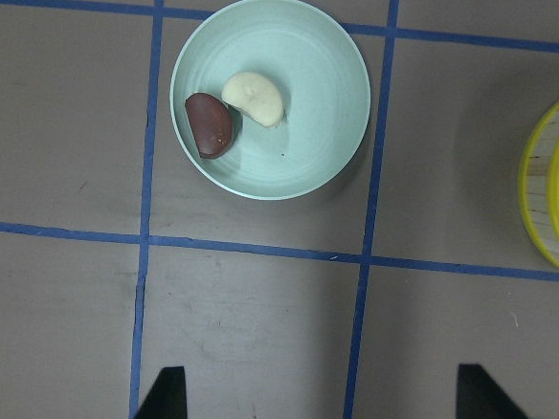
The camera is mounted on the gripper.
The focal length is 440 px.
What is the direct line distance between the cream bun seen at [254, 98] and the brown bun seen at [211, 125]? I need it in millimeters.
The distance is about 50 mm.

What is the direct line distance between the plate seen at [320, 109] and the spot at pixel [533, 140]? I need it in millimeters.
The distance is about 222 mm.

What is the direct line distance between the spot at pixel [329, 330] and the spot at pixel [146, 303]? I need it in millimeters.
The distance is about 204 mm.

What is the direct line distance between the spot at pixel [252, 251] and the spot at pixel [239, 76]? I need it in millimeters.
The distance is about 183 mm.

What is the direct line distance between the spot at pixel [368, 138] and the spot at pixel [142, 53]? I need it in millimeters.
The distance is about 254 mm.

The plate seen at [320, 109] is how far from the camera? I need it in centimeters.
Approximately 46.6 cm.

